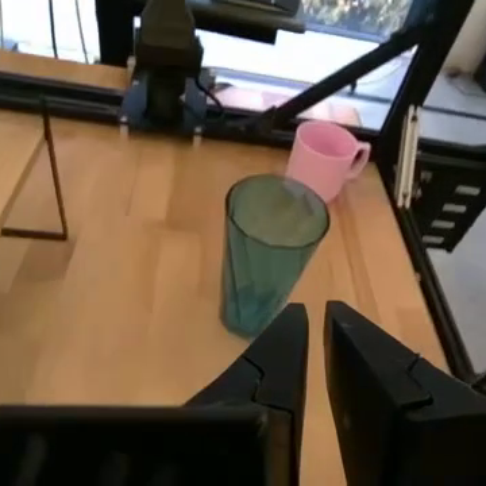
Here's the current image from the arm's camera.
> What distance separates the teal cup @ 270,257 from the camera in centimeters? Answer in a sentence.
The teal cup @ 270,257 appears at a camera distance of 35.9 cm.
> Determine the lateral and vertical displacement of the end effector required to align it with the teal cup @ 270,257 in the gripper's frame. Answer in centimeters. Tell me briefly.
You'd move 1.5 cm to the left and 7.5 cm down.
